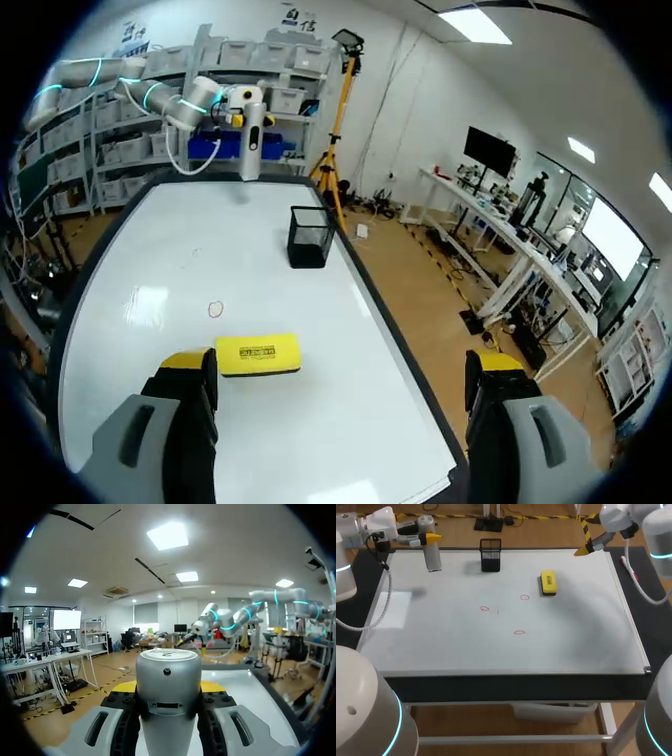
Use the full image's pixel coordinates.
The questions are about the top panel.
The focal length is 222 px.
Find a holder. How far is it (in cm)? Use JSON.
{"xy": [309, 237], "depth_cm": 38.4}
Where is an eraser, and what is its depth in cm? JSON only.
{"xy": [258, 354], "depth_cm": 24.0}
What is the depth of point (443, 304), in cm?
164.6
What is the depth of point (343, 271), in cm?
44.7
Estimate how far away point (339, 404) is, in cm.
23.7
